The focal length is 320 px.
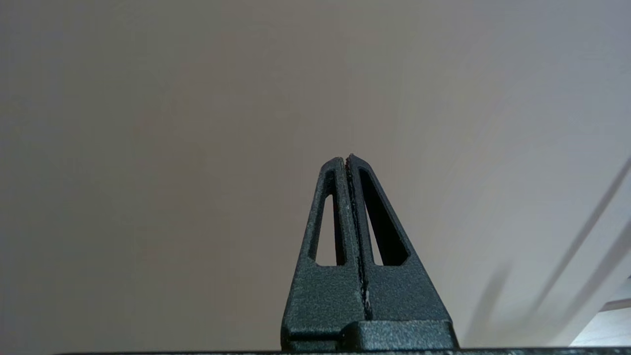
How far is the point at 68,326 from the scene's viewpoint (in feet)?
1.460

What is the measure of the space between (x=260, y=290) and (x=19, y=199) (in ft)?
0.887

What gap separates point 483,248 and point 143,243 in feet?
1.359

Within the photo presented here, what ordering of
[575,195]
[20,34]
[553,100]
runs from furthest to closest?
[575,195] → [553,100] → [20,34]

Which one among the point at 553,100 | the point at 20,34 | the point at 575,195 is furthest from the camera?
the point at 575,195

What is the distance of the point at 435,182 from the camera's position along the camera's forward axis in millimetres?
333

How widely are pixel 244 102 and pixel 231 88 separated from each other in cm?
1.4

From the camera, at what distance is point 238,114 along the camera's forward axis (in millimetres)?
260

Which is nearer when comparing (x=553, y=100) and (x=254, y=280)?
(x=553, y=100)

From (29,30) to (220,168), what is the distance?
15.6 cm

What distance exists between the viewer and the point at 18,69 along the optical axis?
0.222 metres

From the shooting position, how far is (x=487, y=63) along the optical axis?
0.251 metres

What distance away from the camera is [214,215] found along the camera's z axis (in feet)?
1.084

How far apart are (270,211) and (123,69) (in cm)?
17.8

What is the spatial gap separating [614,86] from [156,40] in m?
0.368

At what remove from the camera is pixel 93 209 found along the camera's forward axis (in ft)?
1.019

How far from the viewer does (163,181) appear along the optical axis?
0.297 meters

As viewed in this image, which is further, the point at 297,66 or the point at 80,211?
the point at 80,211

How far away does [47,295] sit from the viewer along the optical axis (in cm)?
39.4

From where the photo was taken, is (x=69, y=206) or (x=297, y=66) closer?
(x=297, y=66)

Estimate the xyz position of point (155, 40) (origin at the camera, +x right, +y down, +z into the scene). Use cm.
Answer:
(-10.9, -9.6, 21.8)

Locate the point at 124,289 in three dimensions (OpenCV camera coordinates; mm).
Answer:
(-238, 133, 399)

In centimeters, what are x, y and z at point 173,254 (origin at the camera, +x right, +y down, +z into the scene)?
(-16.1, 8.2, 36.5)
